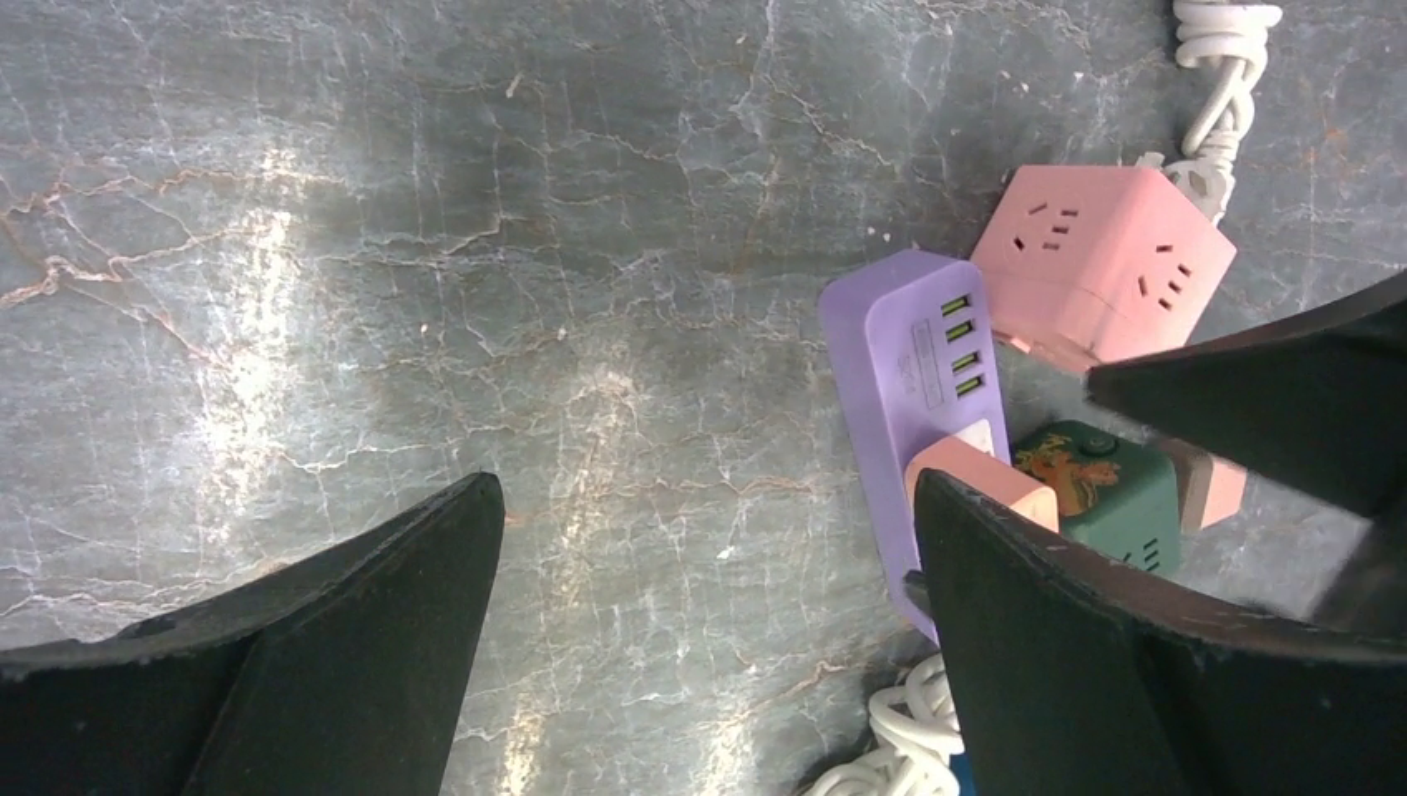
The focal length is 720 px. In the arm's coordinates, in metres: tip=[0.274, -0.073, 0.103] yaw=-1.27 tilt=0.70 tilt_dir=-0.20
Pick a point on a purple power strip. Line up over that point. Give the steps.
Purple power strip: at (906, 324)
Spot straight below the gripper: (597, 382)
Error right in the picture ≈ 0.097 m
Error up in the picture ≈ 0.018 m
Picture right, in the arm's axes = (cos(yaw), sin(yaw)) = (cos(-1.27), sin(-1.27)) = (0.296, -0.955)
Picture up, in the arm's axes = (-sin(yaw), cos(yaw)) = (0.955, 0.296)
Move = error right × picture right + error up × picture up = 0.097 × (0.296, -0.955) + 0.018 × (0.955, 0.296) = (0.046, -0.087) m
Target = tip + move = (0.274, -0.073) + (0.046, -0.087) = (0.320, -0.160) m
Distance to move = √(0.046² + (-0.087)²) = 0.098 m
Lined up before the move (within 0.02 m)? 0.098 ≥ 0.02, so no
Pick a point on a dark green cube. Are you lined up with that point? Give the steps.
Dark green cube: at (1110, 476)
Spot straight below the gripper: (597, 382)
Error right in the picture ≈ 0.189 m
Error up in the picture ≈ -0.046 m
Picture right, in the arm's axes = (cos(yaw), sin(yaw)) = (cos(-1.27), sin(-1.27)) = (0.296, -0.955)
Picture up, in the arm's axes = (-sin(yaw), cos(yaw)) = (0.955, 0.296)
Move = error right × picture right + error up × picture up = 0.189 × (0.296, -0.955) + (-0.046) × (0.955, 0.296) = (0.012, -0.194) m
Target = tip + move = (0.274, -0.073) + (0.012, -0.194) = (0.286, -0.267) m
Distance to move = √(0.012² + (-0.194)²) = 0.194 m
Lined up (within 0.02 m)? 0.194 ≥ 0.02, so no
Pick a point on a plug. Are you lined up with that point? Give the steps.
Plug: at (1100, 256)
Spot straight below the gripper: (597, 382)
Error right in the picture ≈ 0.150 m
Error up in the picture ≈ 0.040 m
Picture right, in the arm's axes = (cos(yaw), sin(yaw)) = (cos(-1.27), sin(-1.27)) = (0.296, -0.955)
Picture up, in the arm's axes = (-sin(yaw), cos(yaw)) = (0.955, 0.296)
Move = error right × picture right + error up × picture up = 0.150 × (0.296, -0.955) + 0.040 × (0.955, 0.296) = (0.083, -0.131) m
Target = tip + move = (0.274, -0.073) + (0.083, -0.131) = (0.357, -0.204) m
Distance to move = √(0.083² + (-0.131)²) = 0.155 m
Lined up (within 0.02 m)? 0.155 ≥ 0.02, so no
